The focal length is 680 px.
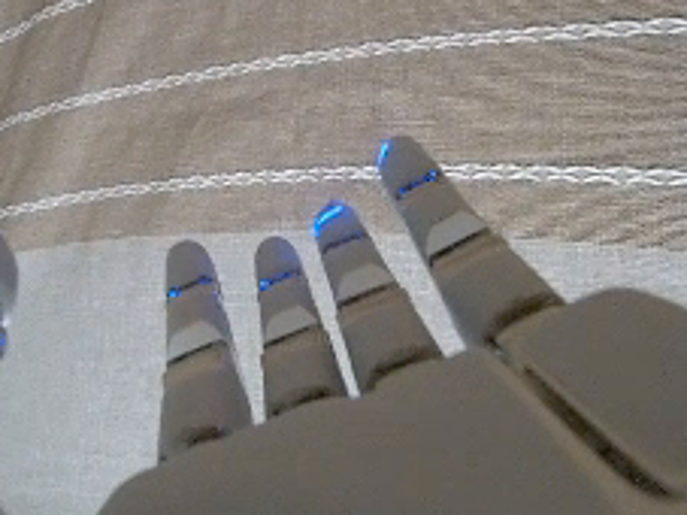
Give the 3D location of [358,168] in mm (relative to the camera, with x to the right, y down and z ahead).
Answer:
(11, -80, 654)

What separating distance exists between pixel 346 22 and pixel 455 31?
0.342 feet

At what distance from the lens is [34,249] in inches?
33.57

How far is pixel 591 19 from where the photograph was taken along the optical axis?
0.573m

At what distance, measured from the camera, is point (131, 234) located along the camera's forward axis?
0.777 m

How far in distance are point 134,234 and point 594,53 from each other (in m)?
0.510

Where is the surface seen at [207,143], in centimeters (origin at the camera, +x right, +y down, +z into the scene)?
(-15.0, -11.3, 71.8)

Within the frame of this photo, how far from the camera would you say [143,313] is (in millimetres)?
782

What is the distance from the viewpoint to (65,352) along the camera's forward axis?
847 mm

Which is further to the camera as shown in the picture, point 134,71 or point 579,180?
point 134,71

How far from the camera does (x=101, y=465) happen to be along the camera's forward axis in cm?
84.1

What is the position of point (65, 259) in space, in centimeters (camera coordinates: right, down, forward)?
(-35.6, 0.1, 82.9)

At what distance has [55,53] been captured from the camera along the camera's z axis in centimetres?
78.5

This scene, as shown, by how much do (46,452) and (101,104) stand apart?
43.7 cm

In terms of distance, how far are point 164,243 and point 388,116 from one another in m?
0.294

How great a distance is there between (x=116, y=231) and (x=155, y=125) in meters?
0.131

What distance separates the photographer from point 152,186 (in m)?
0.755

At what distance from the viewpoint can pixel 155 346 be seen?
78.1cm

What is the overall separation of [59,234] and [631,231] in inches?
25.42
